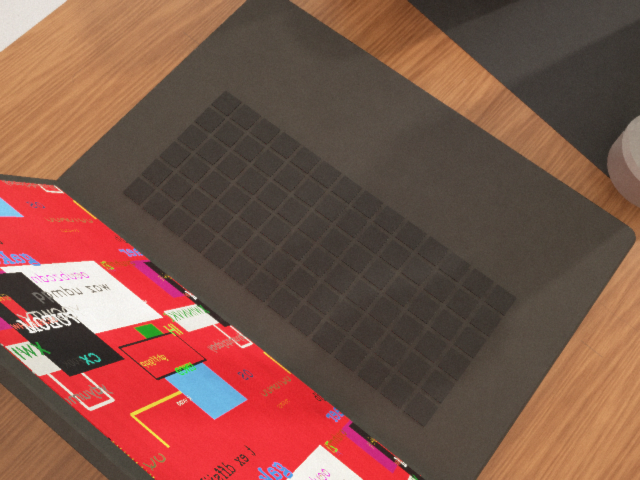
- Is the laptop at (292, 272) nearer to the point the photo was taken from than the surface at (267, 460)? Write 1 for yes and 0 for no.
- 0
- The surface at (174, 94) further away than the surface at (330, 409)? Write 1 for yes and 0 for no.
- 1
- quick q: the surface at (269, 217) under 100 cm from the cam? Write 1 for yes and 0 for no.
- 1
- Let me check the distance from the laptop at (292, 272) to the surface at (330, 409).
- In the real scene, the laptop at (292, 272) and the surface at (330, 409) are separated by 10.0 cm, point to point.
